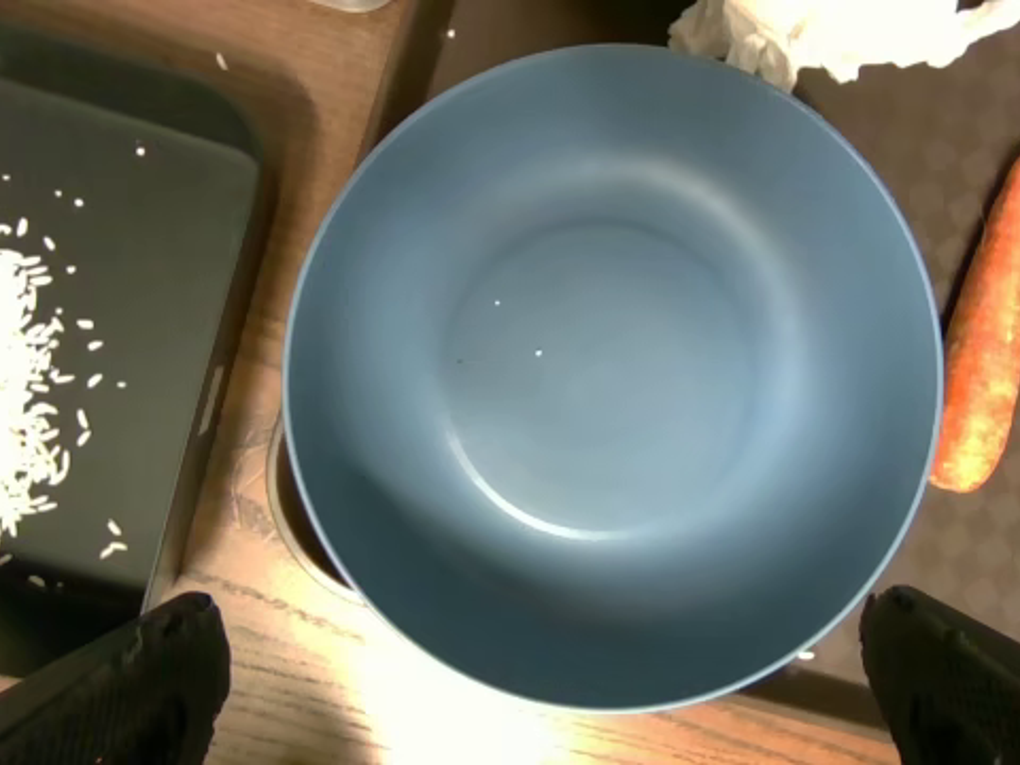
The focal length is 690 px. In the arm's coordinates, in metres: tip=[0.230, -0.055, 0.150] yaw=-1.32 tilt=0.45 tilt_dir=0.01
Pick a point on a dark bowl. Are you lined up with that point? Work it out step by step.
Dark bowl: pixel (613, 347)
Going straight down, the gripper lands at: (488, 466)
Offset right in the image ≈ 0.044 m
Offset up in the image ≈ 0.044 m
Image right, in the arm's axes = (cos(yaw), sin(yaw)) = (cos(-1.32), sin(-1.32)) = (0.248, -0.969)
Image up, in the arm's axes = (-sin(yaw), cos(yaw)) = (0.969, 0.248)
Move = offset right × image right + offset up × image up = 0.044 × (0.248, -0.969) + 0.044 × (0.969, 0.248) = (0.054, -0.032) m
Goal = tip + move = (0.230, -0.055) + (0.054, -0.032) = (0.284, -0.087) m
Distance to move = √(0.054² + (-0.032)²) = 0.063 m
Lined up (within 0.02 m)? 0.063 ≥ 0.02, so no
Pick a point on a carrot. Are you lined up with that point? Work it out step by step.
Carrot: pixel (991, 321)
Going straight down, the gripper lands at: (488, 466)
Offset right in the image ≈ 0.176 m
Offset up in the image ≈ 0.055 m
Image right, in the arm's axes = (cos(yaw), sin(yaw)) = (cos(-1.32), sin(-1.32)) = (0.248, -0.969)
Image up, in the arm's axes = (-sin(yaw), cos(yaw)) = (0.969, 0.248)
Move = offset right × image right + offset up × image up = 0.176 × (0.248, -0.969) + 0.055 × (0.969, 0.248) = (0.097, -0.157) m
Goal = tip + move = (0.230, -0.055) + (0.097, -0.157) = (0.327, -0.212) m
Distance to move = √(0.097² + (-0.157)²) = 0.185 m
Lined up (within 0.02 m)? 0.185 ≥ 0.02, so no
